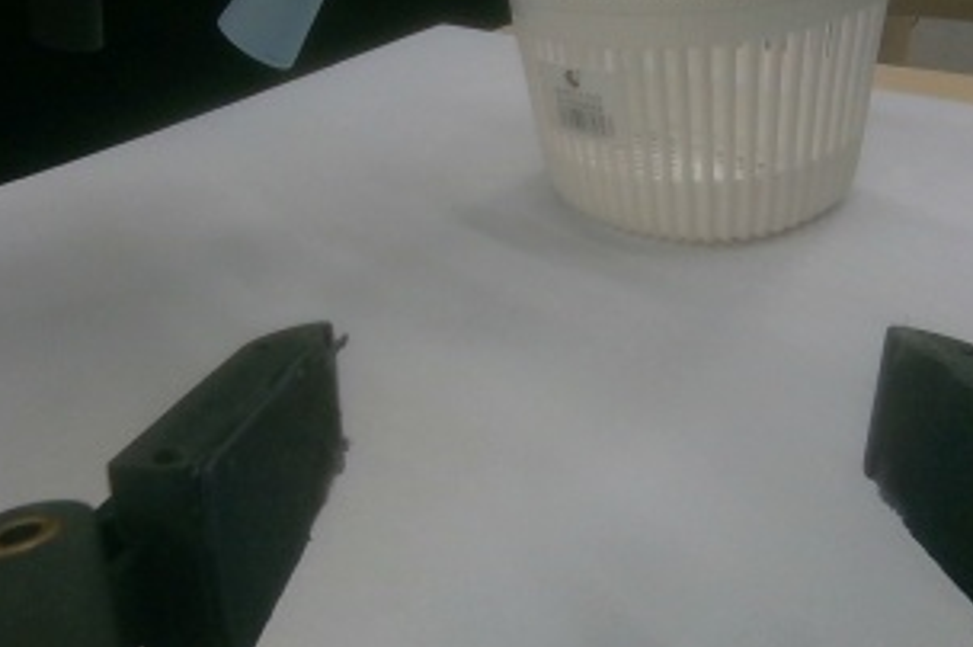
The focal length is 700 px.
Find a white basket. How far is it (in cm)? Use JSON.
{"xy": [699, 33], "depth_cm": 23.7}
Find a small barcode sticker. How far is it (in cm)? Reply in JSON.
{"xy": [584, 88], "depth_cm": 27.0}
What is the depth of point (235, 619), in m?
0.069
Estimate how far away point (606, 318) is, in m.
0.262
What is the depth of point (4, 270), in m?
0.366
